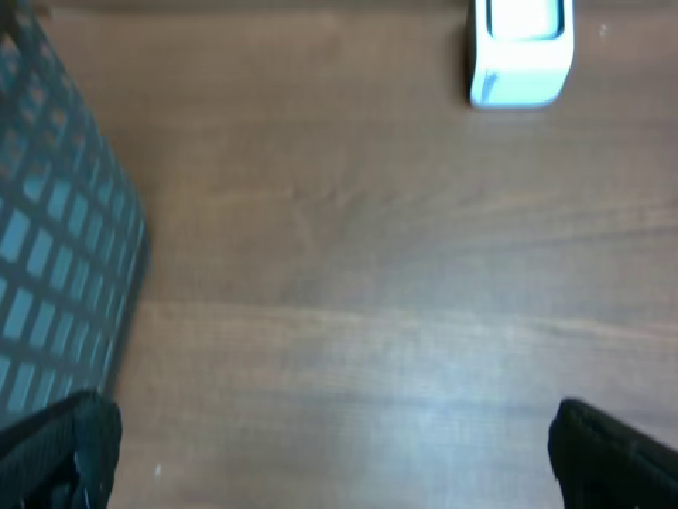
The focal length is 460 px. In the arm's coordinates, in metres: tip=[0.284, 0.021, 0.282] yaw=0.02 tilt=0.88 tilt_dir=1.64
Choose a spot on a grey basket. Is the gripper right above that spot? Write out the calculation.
Grey basket: at (10, 248)
Going straight down, the gripper lands at: (347, 449)
Gap right in the picture ~ -0.169 m
Gap up in the picture ~ 0.090 m
Picture right, in the arm's axes = (cos(yaw), sin(yaw)) = (cos(0.02), sin(0.02)) = (1.000, 0.020)
Picture up, in the arm's axes = (-sin(yaw), cos(yaw)) = (-0.020, 1.000)
Move = gap right * picture right + gap up * picture up = -0.169 * (1.000, 0.020) + 0.090 * (-0.020, 1.000) = (-0.171, 0.087) m
Goal = tip + move = (0.284, 0.021) + (-0.171, 0.087) = (0.113, 0.108) m
Length of the move = sqrt((-0.171)**2 + 0.087**2) = 0.192 m
Lined up (within 0.02 m)? 0.192 >= 0.02, so no
